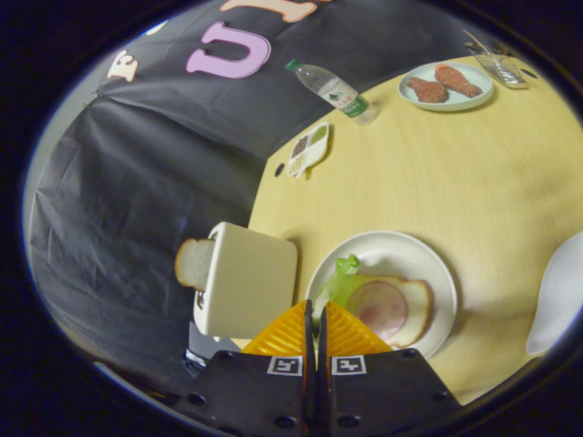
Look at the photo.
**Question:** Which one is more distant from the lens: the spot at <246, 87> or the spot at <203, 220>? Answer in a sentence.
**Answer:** Between the spot at <246, 87> and the spot at <203, 220>, the greater distance from the camera belongs to the spot at <203, 220>.

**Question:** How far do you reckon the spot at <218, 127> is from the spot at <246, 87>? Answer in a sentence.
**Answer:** In the real scene, the spot at <218, 127> and the spot at <246, 87> are separated by 26.4 centimetres, point to point.

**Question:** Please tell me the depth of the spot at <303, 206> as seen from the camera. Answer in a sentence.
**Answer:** Along the camera's viewing axis, the spot at <303, 206> is 45.0 centimetres out.

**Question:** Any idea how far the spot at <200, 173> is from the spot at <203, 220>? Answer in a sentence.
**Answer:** The segment joining the spot at <200, 173> and the spot at <203, 220> has a length of 23.1 centimetres.

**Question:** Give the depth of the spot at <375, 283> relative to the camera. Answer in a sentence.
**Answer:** The camera sees the spot at <375, 283> at a depth of 21.5 centimetres.

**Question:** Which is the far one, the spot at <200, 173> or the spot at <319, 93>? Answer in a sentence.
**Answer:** Seen from the camera, of the spot at <200, 173> and the spot at <319, 93> the further one is the spot at <200, 173>.

